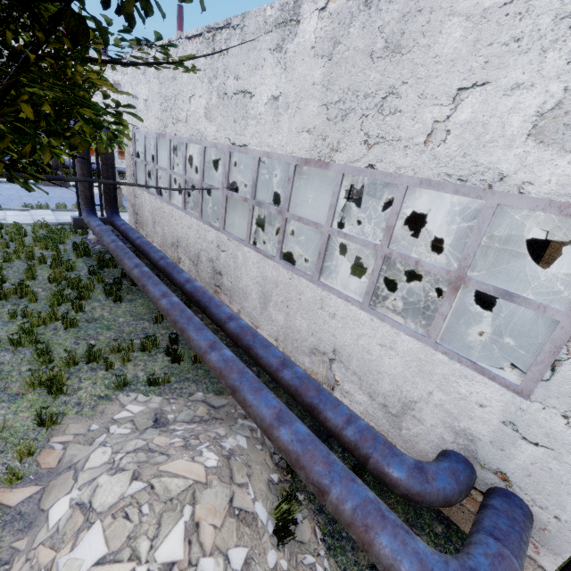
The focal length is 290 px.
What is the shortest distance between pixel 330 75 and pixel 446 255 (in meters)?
6.90

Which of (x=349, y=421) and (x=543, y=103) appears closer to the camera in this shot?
(x=543, y=103)

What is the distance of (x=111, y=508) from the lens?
3482mm

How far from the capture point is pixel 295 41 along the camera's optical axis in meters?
5.67

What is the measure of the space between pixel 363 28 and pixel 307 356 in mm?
6350

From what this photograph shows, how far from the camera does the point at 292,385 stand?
558cm

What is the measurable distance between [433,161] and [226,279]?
257 inches

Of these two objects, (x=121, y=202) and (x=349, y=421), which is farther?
(x=121, y=202)

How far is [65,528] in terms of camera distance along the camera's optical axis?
3.48 m

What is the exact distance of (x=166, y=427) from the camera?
5.39m

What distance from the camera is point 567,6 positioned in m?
3.05

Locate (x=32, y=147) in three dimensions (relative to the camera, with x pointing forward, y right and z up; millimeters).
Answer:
(3148, -2789, 1520)

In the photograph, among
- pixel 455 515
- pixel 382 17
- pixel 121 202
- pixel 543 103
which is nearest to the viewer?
pixel 543 103

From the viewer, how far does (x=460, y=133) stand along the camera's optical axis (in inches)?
155

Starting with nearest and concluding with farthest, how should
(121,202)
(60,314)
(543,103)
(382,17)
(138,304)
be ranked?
(543,103)
(382,17)
(60,314)
(138,304)
(121,202)

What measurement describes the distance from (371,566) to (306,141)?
23.8ft

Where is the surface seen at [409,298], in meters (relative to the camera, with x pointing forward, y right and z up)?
(10.04, 4.35, -0.45)

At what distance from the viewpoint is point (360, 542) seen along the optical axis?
139 inches

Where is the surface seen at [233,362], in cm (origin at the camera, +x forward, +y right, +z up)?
(567, -104, -153)

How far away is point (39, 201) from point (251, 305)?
62.4 ft

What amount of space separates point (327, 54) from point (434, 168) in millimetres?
3009

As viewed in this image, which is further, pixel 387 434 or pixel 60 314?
pixel 60 314

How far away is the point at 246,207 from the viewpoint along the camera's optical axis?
65.8 ft
